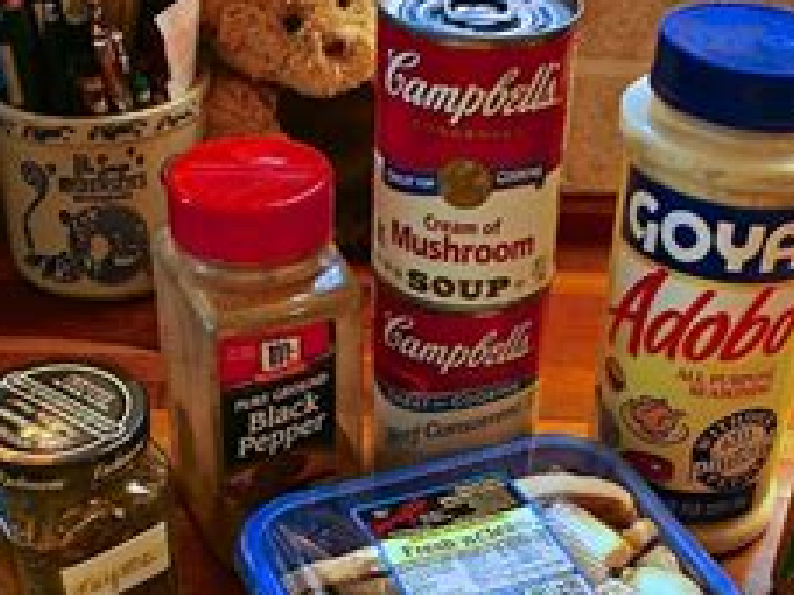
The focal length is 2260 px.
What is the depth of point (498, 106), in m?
0.688
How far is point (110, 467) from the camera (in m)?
0.658
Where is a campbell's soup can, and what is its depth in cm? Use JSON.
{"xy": [470, 131], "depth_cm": 69.3}
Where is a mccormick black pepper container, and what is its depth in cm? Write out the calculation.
Position in the image: (257, 327)
Edges: (229, 561), (250, 138)
Size in pixels = √((250 - 229)² + (561 - 138)²) = 424 px
True size ≈ 13.5 cm
Depth = focal length · true size / size in pixels = 2260 · 13.5 / 424 = 72.0 cm
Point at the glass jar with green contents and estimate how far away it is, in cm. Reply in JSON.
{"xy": [68, 512], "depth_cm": 67.0}
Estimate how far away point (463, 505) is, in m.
0.720
